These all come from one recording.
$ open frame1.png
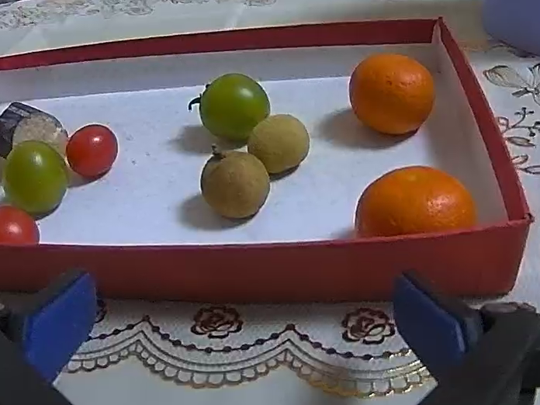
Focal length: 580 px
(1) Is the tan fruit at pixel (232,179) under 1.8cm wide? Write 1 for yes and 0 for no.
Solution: 0
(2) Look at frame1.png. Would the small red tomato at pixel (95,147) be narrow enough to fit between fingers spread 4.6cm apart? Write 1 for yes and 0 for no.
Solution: 1
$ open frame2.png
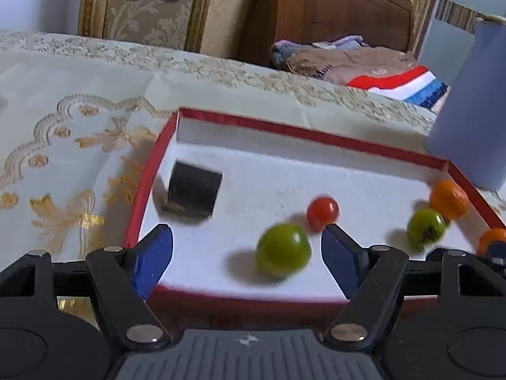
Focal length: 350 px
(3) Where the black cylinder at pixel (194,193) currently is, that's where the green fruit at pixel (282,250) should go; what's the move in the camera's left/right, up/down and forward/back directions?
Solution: Left: 5.7cm / up: 3.0cm / forward: 3.2cm
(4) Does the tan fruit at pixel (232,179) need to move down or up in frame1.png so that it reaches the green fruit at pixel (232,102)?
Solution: Up
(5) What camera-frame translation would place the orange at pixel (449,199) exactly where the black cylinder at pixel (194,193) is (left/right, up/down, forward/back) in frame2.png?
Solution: Left: 23.5cm / up: 2.1cm / back: 6.8cm
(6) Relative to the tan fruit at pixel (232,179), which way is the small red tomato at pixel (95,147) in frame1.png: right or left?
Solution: Left
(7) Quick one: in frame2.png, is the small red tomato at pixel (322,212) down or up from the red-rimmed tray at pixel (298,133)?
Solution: Down
